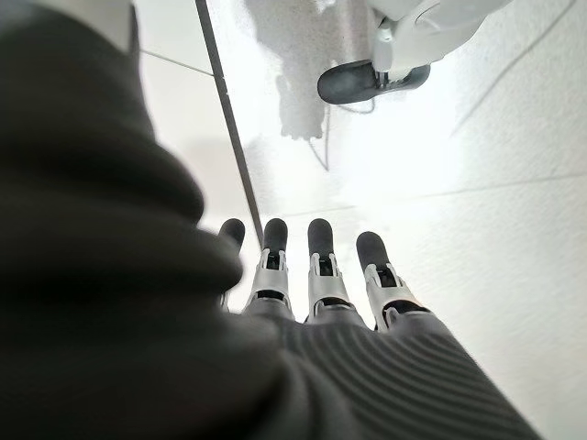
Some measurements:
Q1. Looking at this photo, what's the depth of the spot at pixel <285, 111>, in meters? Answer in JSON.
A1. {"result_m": 0.559}

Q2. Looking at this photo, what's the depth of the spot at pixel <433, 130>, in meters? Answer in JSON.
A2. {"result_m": 0.482}

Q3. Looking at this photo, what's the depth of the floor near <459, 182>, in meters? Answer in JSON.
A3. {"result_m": 0.489}

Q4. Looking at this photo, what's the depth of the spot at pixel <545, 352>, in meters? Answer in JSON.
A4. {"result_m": 0.508}

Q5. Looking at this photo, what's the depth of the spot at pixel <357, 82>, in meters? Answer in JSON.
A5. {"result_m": 0.461}

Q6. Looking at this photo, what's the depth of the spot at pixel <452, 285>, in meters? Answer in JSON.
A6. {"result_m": 0.536}

